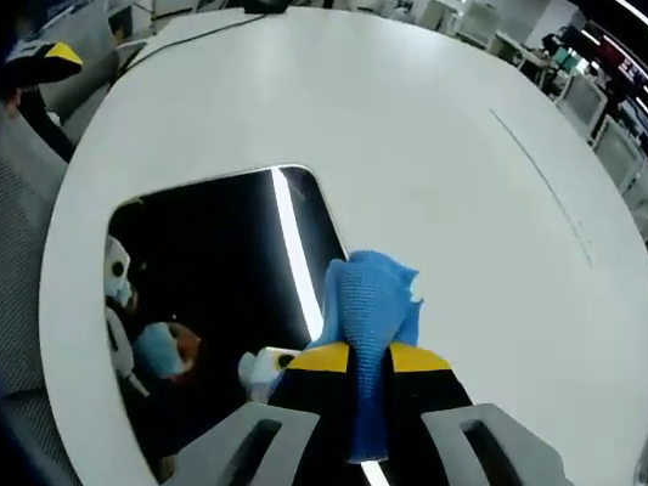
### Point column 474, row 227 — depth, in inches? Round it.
7 inches.

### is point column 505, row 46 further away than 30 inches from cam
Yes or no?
Yes.

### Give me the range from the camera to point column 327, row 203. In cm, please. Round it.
16 centimetres.

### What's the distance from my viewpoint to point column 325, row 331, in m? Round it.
0.12 metres.

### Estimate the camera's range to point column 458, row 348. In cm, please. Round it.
14 centimetres.

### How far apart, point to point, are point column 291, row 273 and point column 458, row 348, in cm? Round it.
11 centimetres.

